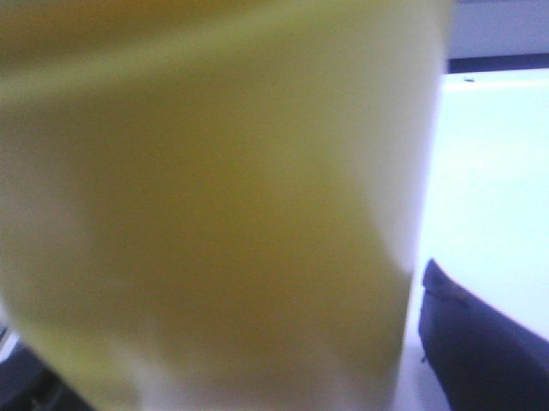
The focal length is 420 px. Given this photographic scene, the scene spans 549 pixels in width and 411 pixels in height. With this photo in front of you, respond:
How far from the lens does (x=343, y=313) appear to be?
0.401 ft

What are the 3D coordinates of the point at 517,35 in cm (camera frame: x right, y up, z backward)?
(16.2, 10.6, -28.1)

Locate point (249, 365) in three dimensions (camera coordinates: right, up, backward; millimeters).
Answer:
(-6, -45, -111)

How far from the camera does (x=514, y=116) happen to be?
0.837 ft

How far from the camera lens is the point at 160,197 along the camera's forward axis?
15.7cm

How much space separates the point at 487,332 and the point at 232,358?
0.07 m

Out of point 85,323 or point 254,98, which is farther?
point 254,98

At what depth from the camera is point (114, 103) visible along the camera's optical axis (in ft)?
0.46

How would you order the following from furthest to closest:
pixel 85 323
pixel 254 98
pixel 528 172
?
1. pixel 528 172
2. pixel 254 98
3. pixel 85 323

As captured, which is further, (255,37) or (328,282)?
(255,37)

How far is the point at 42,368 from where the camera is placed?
8.3 centimetres

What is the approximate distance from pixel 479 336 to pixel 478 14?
23.0cm

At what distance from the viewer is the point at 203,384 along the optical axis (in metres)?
0.11

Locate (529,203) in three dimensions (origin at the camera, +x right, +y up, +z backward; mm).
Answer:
(122, -4, -202)

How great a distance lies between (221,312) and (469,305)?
0.240ft

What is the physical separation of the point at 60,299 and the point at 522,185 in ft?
0.68

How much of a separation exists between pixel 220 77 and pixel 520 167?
16.8 centimetres

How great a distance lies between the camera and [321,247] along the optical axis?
12.7cm

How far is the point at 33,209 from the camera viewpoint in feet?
0.44

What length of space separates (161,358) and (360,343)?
0.183 feet

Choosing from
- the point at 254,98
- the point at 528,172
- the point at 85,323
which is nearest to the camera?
the point at 85,323

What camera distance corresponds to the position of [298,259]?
0.12 metres

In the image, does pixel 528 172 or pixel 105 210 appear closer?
pixel 105 210
